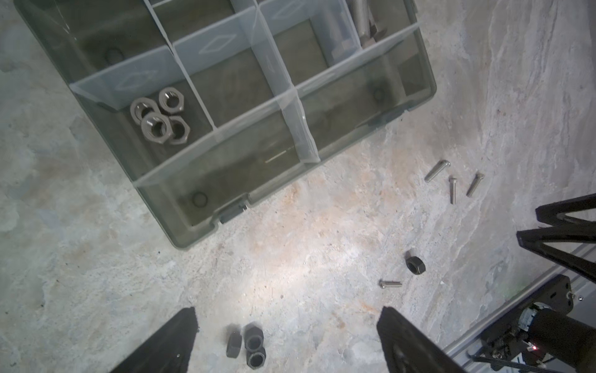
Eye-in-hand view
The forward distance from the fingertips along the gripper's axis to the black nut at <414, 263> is 6.0 inches.
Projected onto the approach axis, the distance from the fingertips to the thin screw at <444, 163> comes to 8.4 inches.
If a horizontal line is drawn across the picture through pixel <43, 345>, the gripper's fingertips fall above it.
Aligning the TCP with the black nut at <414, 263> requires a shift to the right.
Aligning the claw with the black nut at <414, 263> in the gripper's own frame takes 6.9 inches right and 4.5 inches down.
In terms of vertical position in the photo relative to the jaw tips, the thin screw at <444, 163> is further up.
